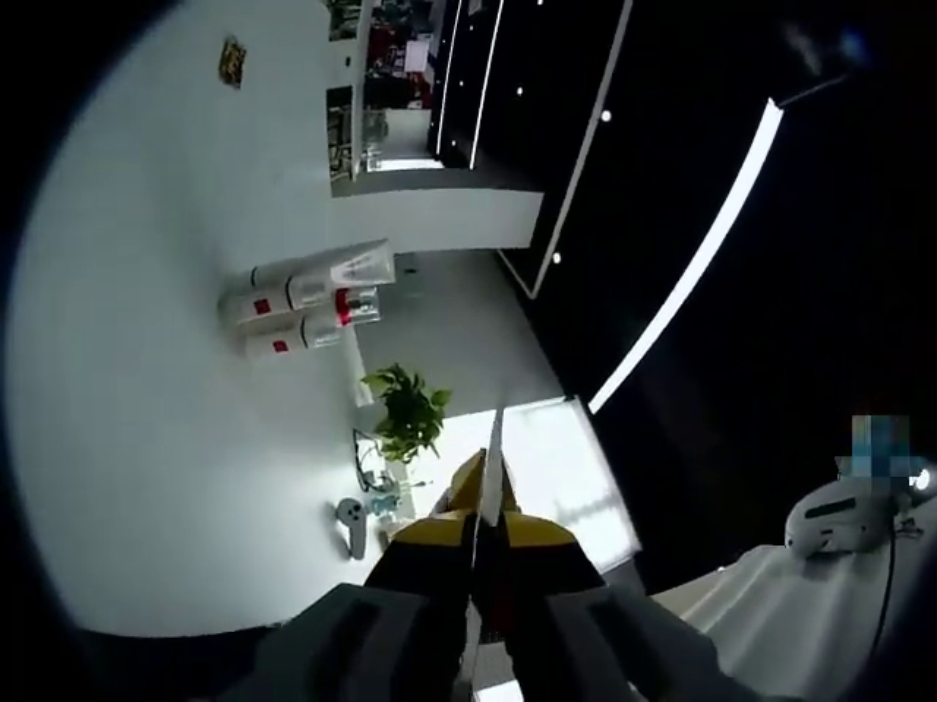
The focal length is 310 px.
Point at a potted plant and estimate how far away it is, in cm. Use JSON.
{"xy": [412, 424], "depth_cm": 108.4}
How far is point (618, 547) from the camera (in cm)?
232.8
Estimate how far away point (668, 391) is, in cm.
215.7
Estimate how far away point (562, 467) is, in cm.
263.9
